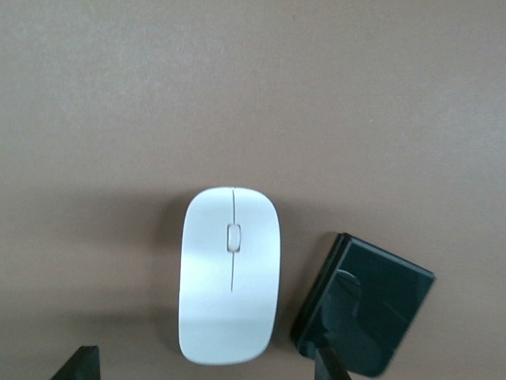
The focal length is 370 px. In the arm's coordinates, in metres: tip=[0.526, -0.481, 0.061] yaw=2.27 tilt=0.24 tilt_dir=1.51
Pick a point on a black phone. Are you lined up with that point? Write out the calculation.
Black phone: at (362, 304)
Where the gripper would land: (197, 302)
Offset right in the picture ≈ 0.108 m
Offset up in the picture ≈ -0.016 m
Picture right, in the arm's axes = (cos(yaw), sin(yaw)) = (cos(2.27), sin(2.27)) = (-0.644, 0.765)
Picture up, in the arm's axes = (-sin(yaw), cos(yaw)) = (-0.765, -0.644)
Move = offset right × picture right + offset up × picture up = 0.108 × (-0.644, 0.765) + (-0.016) × (-0.765, -0.644) = (-0.057, 0.093) m
Target = tip + move = (0.526, -0.481) + (-0.057, 0.093) = (0.469, -0.388) m
Distance to move = √((-0.057)² + 0.093²) = 0.109 m
Lined up (within 0.02 m)? 0.109 ≥ 0.02, so no
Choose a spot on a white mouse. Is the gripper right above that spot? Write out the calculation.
White mouse: at (230, 275)
Where the gripper would land: (197, 302)
Offset right in the picture ≈ 0.019 m
Offset up in the picture ≈ 0.016 m
Picture right, in the arm's axes = (cos(yaw), sin(yaw)) = (cos(2.27), sin(2.27)) = (-0.644, 0.765)
Picture up, in the arm's axes = (-sin(yaw), cos(yaw)) = (-0.765, -0.644)
Move = offset right × picture right + offset up × picture up = 0.019 × (-0.644, 0.765) + 0.016 × (-0.765, -0.644) = (-0.024, 0.004) m
Target = tip + move = (0.526, -0.481) + (-0.024, 0.004) = (0.502, -0.477) m
Distance to move = √((-0.024)² + 0.004²) = 0.024 m
Lined up (within 0.02 m)? 0.024 ≥ 0.02, so no
